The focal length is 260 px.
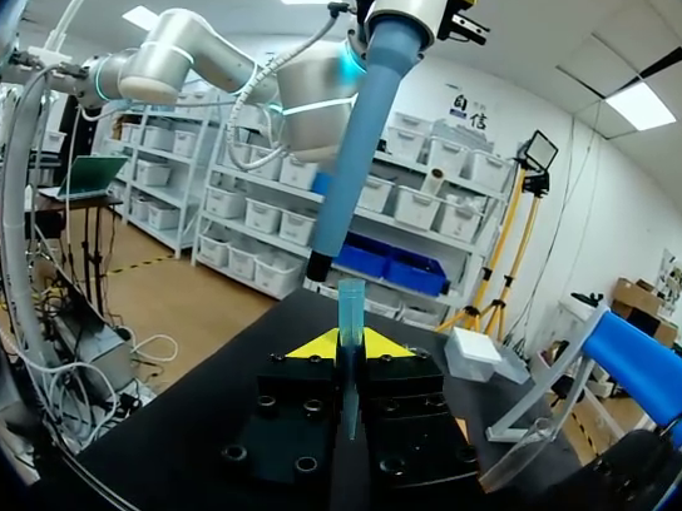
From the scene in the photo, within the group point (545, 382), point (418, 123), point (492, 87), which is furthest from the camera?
point (492, 87)

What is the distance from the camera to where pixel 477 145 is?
1988mm

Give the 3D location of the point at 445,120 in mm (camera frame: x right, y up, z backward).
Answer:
(939, 1203, -2025)

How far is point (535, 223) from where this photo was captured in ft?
6.52

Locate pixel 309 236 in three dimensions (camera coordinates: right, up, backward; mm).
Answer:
(-243, 146, -1994)

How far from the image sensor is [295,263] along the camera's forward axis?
2204 millimetres

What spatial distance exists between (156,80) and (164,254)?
2.42 metres

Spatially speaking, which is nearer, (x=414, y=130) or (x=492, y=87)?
(x=414, y=130)

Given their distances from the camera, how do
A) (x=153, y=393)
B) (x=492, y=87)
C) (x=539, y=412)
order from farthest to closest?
(x=492, y=87)
(x=153, y=393)
(x=539, y=412)

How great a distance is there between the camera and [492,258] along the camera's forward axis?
5.274ft

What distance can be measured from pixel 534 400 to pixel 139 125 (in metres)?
3.82

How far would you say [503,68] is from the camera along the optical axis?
1.62 metres

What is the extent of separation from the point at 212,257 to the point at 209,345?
985 mm

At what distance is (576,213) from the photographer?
6.116 feet

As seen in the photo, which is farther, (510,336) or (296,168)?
(510,336)

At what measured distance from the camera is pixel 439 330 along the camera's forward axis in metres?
1.71

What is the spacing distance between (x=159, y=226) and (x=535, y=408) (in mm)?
3176

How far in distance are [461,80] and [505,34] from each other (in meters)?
0.74

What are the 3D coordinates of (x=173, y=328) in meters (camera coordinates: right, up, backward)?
(-1.043, -0.474, -1.368)

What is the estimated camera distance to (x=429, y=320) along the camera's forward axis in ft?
6.75

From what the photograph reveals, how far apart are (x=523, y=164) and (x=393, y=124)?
98.7cm

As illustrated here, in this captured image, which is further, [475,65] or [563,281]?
[563,281]

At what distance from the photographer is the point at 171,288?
1.75 m
